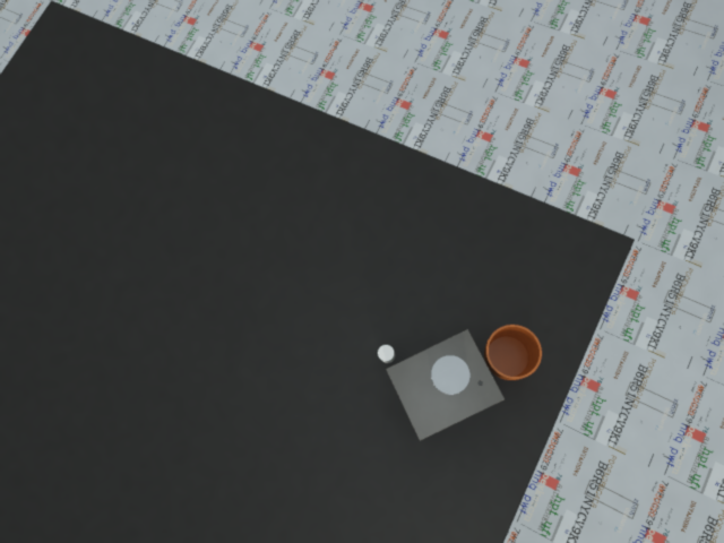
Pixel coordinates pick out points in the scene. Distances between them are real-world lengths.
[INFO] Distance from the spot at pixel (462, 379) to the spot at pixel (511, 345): 13 cm
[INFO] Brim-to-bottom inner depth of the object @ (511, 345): 7 cm
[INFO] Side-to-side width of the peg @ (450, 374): 5 cm
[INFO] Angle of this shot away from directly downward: 16°
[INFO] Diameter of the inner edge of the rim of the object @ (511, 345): 6 cm
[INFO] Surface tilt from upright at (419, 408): 90°
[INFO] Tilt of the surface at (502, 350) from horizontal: 0°
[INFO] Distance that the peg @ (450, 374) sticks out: 2 cm
